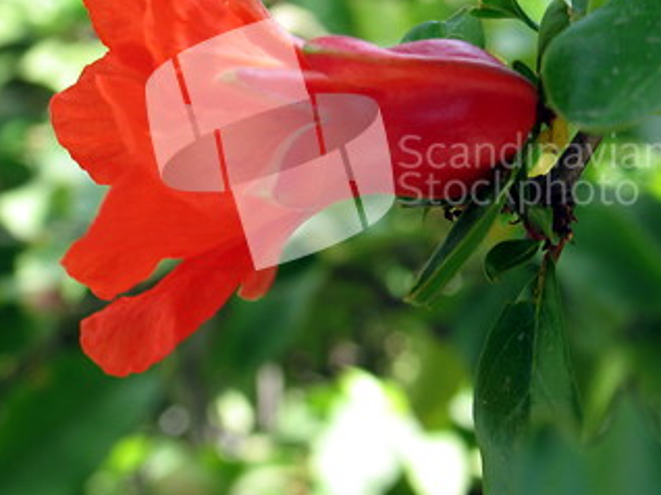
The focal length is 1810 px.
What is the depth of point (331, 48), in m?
0.234
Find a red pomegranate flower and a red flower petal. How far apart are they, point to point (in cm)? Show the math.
Red pomegranate flower: pixel (204, 227), depth ≈ 23.3 cm
Red flower petal: pixel (146, 13), depth ≈ 22.7 cm
Difference in the image plane ≈ 2.8 cm
Depth difference = 23.3 − 22.7 = 0.6 cm
Total distance = √(difference in the image plane² + depth difference²) = √(2.8² + 0.6²) = 2.9 cm
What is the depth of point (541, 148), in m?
0.251
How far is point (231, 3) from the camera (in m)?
0.235
